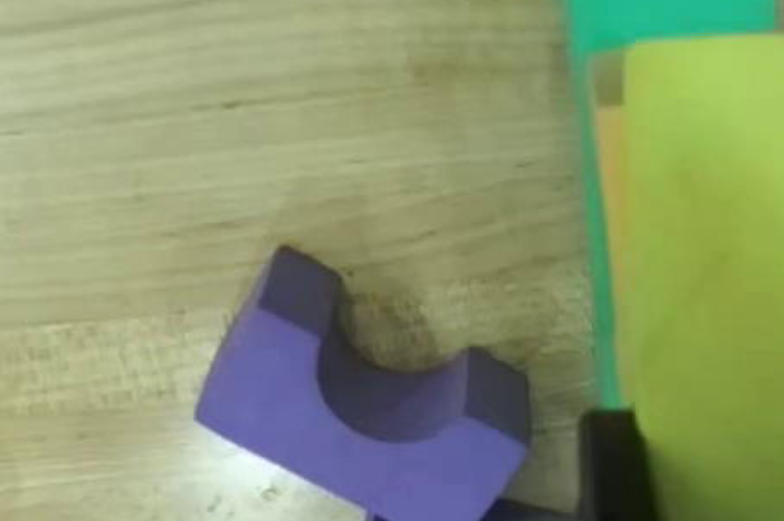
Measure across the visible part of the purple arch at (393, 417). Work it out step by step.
Physical size ≈ 7.8 cm
Edge pixels: (231, 323), (509, 485)
Size in the image = √((509 - 231)² + (485 - 323)²) = 322 px
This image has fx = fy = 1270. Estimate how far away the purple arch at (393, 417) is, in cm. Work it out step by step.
Distance from the camera = focal length · physical size / size in the image = 1270 · 7.8 / 322 = 30.8 cm
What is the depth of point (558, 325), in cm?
33.9
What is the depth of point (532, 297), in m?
0.335
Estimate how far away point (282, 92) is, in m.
0.308
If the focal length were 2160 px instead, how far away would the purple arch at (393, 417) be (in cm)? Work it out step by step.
Distance from the camera = focal length · physical size / size in the image = 2160 · 7.8 / 322 = 52.3 cm
